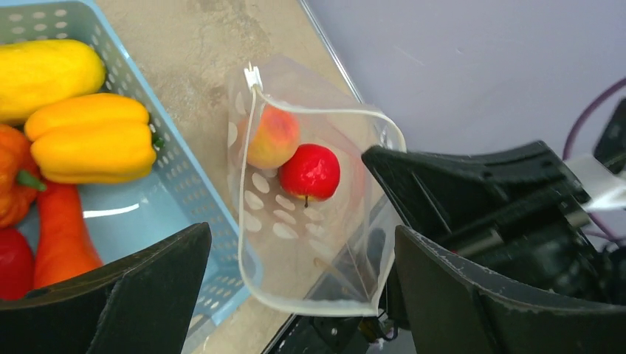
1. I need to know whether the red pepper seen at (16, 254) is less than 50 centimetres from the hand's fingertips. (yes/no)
yes
